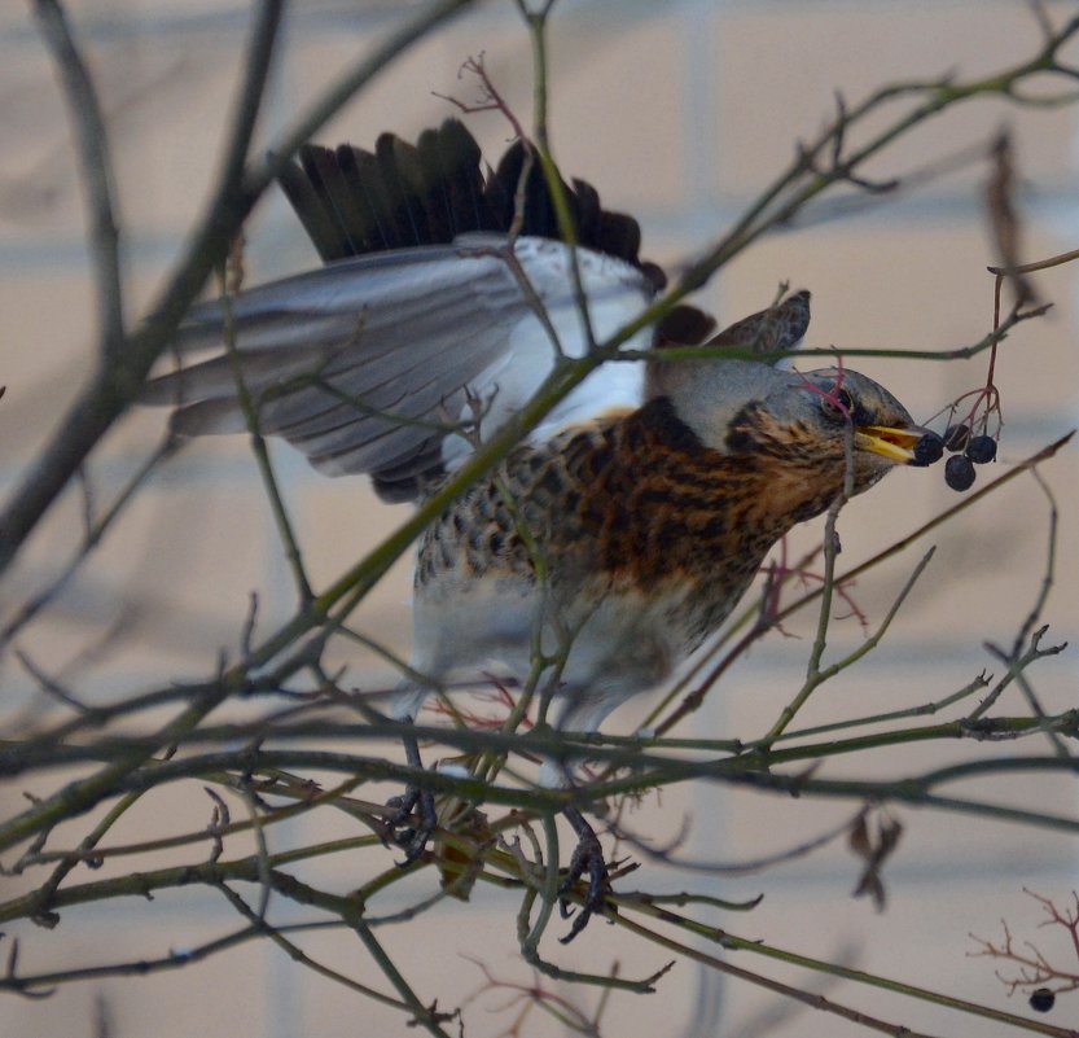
Q: What's the z-distance of the bird from the camera? Report lengths in metres. Just the number.
A: 0.592
